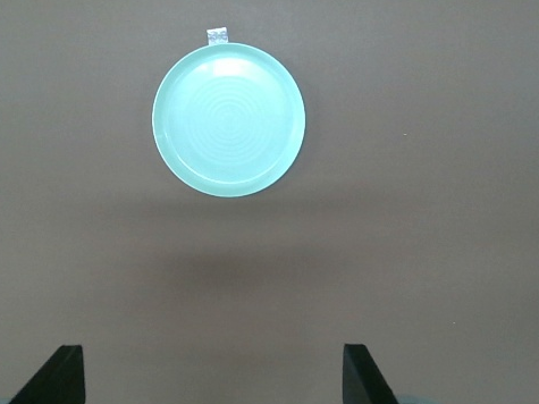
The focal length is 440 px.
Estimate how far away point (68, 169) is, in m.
0.560
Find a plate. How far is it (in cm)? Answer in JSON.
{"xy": [229, 120], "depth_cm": 54.5}
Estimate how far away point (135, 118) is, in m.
0.547
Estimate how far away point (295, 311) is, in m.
0.591
